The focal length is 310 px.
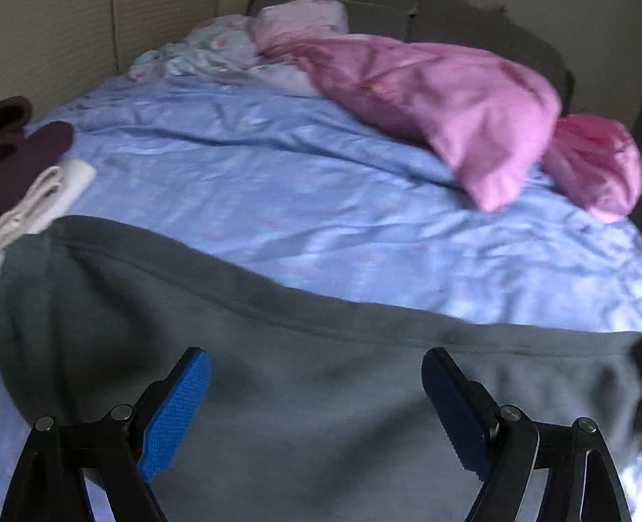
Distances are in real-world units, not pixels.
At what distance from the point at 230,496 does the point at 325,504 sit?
52 millimetres

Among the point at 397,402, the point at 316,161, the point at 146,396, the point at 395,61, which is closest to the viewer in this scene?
the point at 146,396

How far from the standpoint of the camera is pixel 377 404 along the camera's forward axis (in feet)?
0.575

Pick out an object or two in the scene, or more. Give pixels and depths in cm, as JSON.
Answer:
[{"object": "pants", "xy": [311, 366], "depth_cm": 17.9}]

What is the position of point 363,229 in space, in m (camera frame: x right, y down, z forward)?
(0.044, -0.033, 0.315)

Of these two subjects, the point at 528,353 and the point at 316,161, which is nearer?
the point at 528,353

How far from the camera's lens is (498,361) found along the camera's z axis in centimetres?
20.1

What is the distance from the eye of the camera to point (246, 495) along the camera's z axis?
4.92 inches

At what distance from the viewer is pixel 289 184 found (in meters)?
0.344

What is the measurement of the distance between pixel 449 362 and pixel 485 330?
0.140 m

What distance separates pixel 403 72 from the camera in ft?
1.347

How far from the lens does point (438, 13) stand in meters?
1.092

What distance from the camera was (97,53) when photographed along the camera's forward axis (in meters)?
0.933

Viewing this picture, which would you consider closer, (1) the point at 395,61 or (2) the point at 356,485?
(2) the point at 356,485

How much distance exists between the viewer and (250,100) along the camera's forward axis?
17.87 inches

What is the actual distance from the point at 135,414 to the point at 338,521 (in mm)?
133

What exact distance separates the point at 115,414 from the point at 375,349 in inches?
6.35

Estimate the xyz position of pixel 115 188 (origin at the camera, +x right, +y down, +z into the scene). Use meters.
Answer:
(-0.267, -0.095, 0.324)
